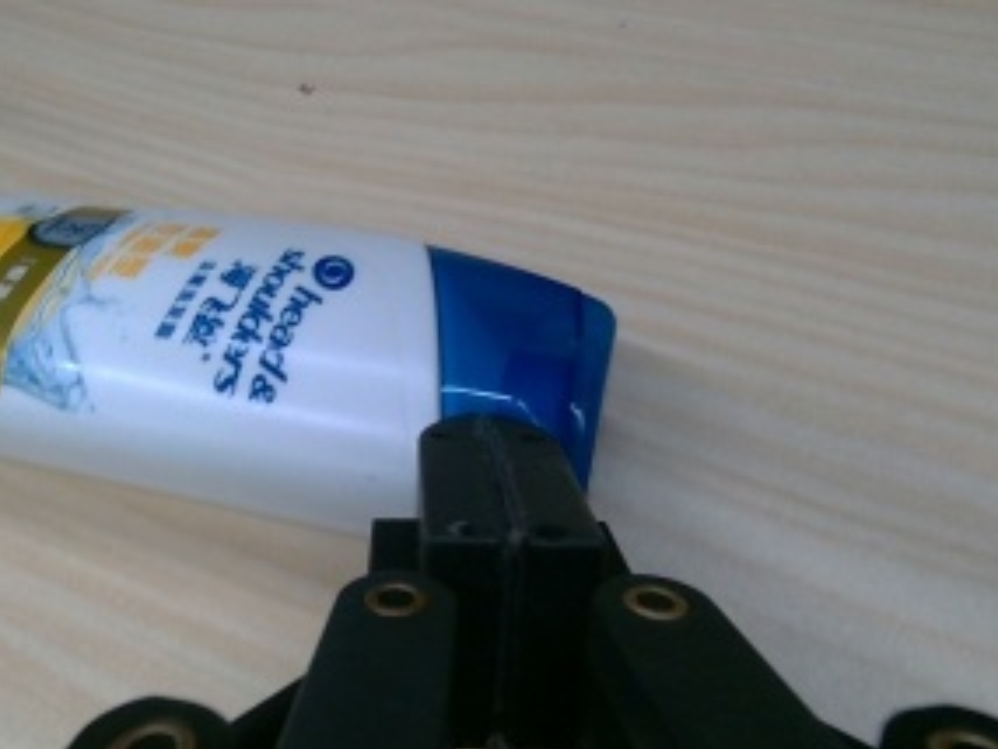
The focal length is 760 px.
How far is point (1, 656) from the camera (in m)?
0.138
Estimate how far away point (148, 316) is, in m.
0.125
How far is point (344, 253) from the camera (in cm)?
13.0
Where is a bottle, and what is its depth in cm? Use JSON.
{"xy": [211, 358], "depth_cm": 12.2}
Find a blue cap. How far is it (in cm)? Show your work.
Location: (527, 330)
Edge pixels: (440, 348), (603, 389)
Apparent size = sqrt((603 - 440)**2 + (389 - 348)**2) = 168 px
True size ~ 2.4 cm
Depth = focal length * true size / apparent size = 760 * 2.4 / 168 = 10.9 cm
